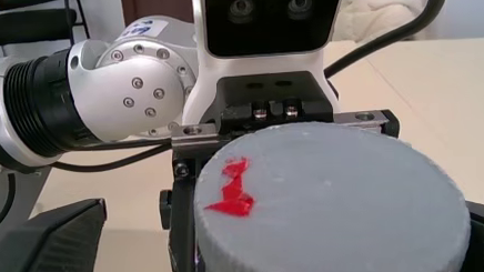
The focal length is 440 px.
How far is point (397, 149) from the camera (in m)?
0.087
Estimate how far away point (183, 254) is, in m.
0.120
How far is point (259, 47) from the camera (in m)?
0.142
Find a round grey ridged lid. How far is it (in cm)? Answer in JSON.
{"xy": [329, 223], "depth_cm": 7.1}
